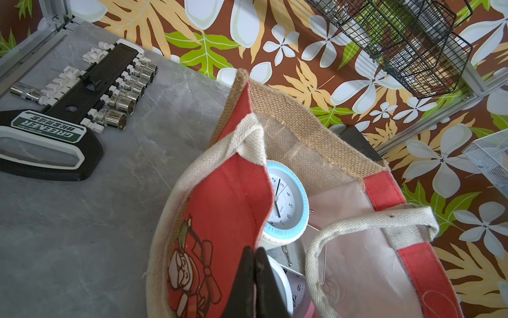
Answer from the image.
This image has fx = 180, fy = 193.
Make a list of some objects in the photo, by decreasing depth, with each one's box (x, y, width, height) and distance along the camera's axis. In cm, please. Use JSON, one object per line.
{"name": "black wire basket", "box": [306, 0, 166, 99], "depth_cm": 49.4}
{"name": "socket wrench set", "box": [0, 39, 158, 142], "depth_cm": 28.3}
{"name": "white round clock", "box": [259, 161, 50, 89], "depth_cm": 18.5}

